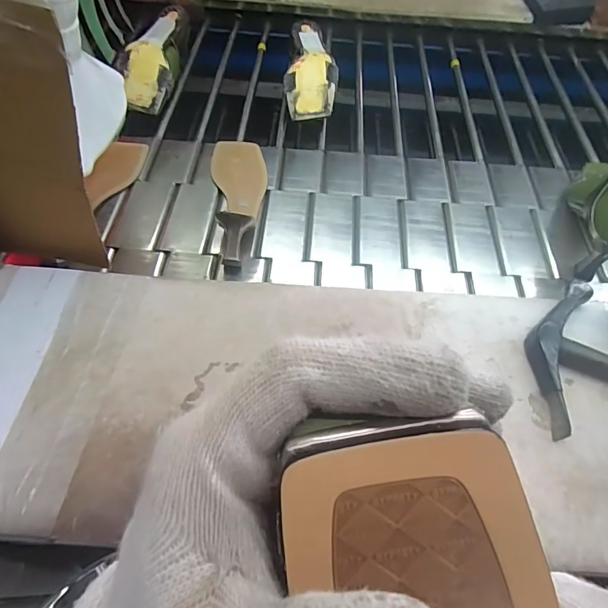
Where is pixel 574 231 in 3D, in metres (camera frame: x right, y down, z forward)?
(0.389, -0.104, 0.604)

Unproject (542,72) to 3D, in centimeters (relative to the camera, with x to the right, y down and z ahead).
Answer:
(47.6, -46.2, 83.8)

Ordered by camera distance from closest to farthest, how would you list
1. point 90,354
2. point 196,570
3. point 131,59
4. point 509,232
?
point 196,570
point 90,354
point 509,232
point 131,59

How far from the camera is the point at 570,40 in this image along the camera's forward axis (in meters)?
0.889

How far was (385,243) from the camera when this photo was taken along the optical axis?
21.97 inches

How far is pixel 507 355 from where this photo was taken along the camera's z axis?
414 mm

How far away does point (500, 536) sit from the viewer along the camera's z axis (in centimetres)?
12.8

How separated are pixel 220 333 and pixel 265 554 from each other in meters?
0.292

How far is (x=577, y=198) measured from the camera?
1.868 feet

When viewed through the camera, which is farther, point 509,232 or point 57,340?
point 509,232

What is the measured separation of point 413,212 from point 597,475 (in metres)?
0.375

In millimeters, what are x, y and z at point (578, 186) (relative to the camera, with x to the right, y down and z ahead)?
(384, -164, 588)

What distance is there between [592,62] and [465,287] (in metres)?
0.718

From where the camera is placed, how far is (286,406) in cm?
12.1

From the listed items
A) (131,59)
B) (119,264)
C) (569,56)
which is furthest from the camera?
(569,56)

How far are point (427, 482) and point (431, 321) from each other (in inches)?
12.84

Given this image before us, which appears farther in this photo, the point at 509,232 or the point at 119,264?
the point at 509,232

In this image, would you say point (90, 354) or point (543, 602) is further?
point (90, 354)

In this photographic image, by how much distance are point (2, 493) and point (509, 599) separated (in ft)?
1.175

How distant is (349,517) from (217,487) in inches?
1.55

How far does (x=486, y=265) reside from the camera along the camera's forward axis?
0.553 m

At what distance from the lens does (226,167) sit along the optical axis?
23.96 inches

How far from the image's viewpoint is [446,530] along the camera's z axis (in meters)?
0.127
